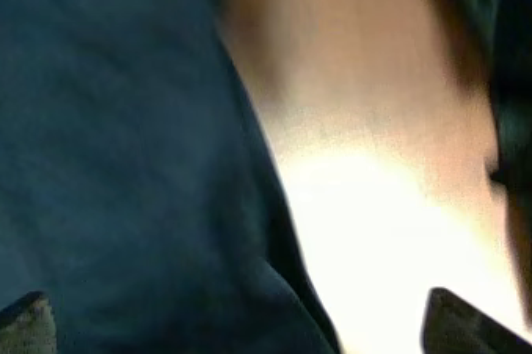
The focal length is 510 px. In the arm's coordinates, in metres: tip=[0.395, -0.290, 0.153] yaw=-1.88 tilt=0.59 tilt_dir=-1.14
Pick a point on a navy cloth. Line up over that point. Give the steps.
Navy cloth: pixel (0, 143)
Going straight down, the gripper lands at: (87, 186)
Gap right in the picture ≈ -0.037 m
Gap up in the picture ≈ 0.021 m
Picture right, in the arm's axes = (cos(yaw), sin(yaw)) = (cos(-1.88), sin(-1.88)) = (-0.304, -0.953)
Picture up, in the arm's axes = (-sin(yaw), cos(yaw)) = (0.953, -0.304)
Move = gap right · picture right + gap up · picture up = -0.037 · (-0.304, -0.953) + 0.021 · (0.953, -0.304) = (0.031, 0.029) m
Target = tip + move = (0.395, -0.290) + (0.031, 0.029) = (0.426, -0.261) m
Length of the move = √(0.031² + 0.029²) = 0.042 m
Already lined up (within 0.02 m)? 0.042 ≥ 0.02, so no
